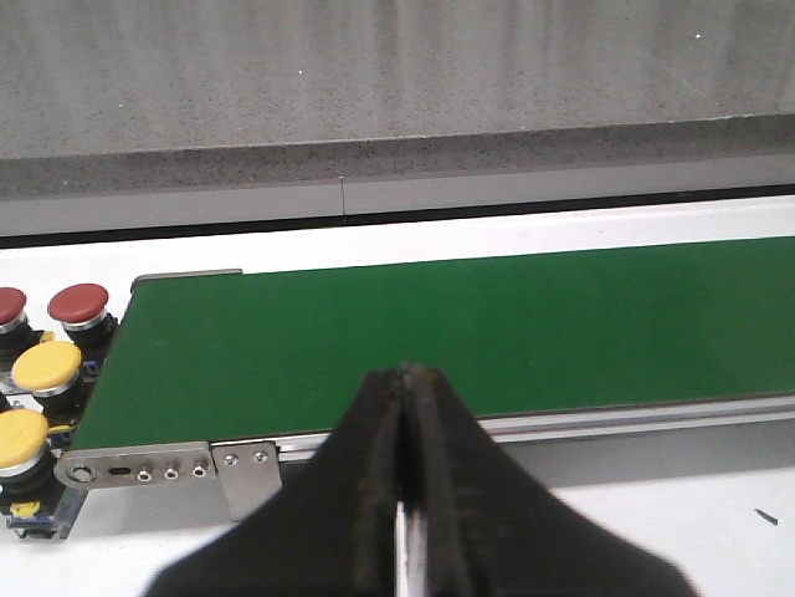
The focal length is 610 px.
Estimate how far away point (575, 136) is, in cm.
58.3
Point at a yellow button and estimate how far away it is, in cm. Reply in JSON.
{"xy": [45, 366], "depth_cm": 36.7}
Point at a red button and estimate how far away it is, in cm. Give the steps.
Pixel: (78, 304)
Edges: (49, 303), (106, 303)
Size in the image = 106 - 49 = 57 px
Real size: about 3.7 cm
Distance = focal length * real size / size in the image = 610 * 3.7 / 57 = 39.6 cm
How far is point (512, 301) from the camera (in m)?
0.418
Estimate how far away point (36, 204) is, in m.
0.578
